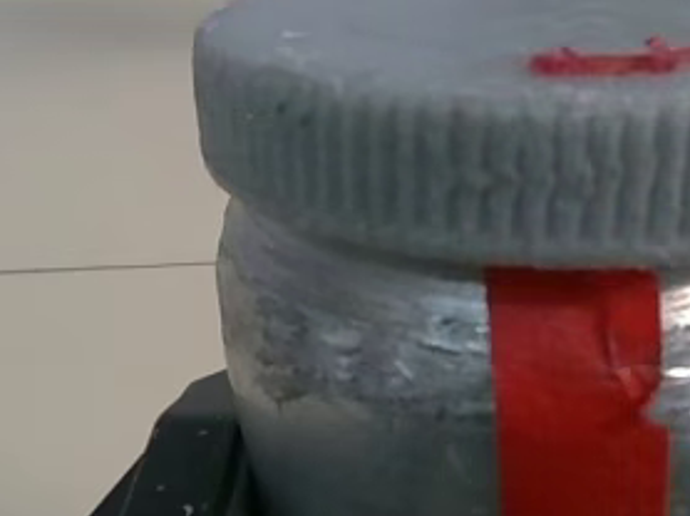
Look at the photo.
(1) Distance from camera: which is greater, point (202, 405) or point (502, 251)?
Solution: Point (202, 405).
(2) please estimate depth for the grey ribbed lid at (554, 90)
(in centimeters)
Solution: Approx. 5.3 cm.
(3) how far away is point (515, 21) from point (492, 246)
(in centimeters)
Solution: Approx. 2.0 cm.
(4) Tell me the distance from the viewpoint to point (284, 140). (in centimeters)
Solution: Approx. 5.8 cm.
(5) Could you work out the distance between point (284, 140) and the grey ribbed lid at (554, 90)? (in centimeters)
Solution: Approx. 1.6 cm.
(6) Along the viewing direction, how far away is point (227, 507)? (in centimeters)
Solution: Approx. 6.6 cm.
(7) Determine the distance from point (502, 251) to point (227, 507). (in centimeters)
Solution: Approx. 2.7 cm.
